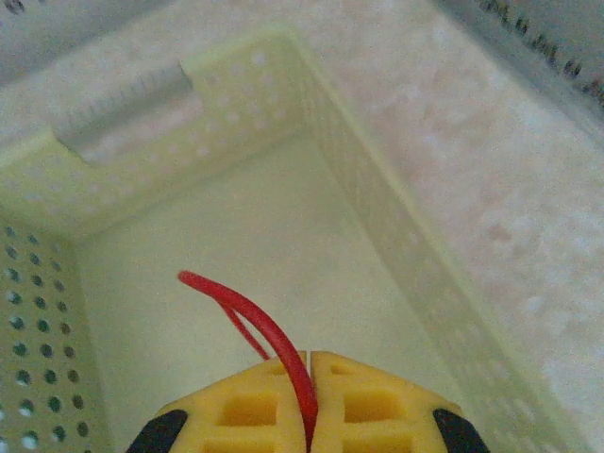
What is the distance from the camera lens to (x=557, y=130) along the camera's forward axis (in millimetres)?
242

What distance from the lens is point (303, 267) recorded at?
233 millimetres

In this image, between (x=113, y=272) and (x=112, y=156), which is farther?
(x=113, y=272)

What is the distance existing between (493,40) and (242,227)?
28.1 centimetres

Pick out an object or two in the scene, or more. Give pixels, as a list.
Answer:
- red cable (257,319)

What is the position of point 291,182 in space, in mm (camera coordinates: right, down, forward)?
(-8, -33, 256)

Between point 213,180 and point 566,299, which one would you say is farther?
point 213,180

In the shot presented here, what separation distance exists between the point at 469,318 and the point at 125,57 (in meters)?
0.362

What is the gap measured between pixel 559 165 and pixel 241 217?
0.208 meters

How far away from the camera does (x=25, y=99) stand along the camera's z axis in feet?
1.134

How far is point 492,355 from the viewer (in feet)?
0.450

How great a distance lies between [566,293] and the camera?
0.672 feet

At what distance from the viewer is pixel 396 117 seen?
0.875 feet

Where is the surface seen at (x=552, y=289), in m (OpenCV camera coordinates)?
(0.141, 0.033, 0.207)

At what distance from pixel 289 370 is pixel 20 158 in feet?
0.702

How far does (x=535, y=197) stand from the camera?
0.747ft

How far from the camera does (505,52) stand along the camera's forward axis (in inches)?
12.55
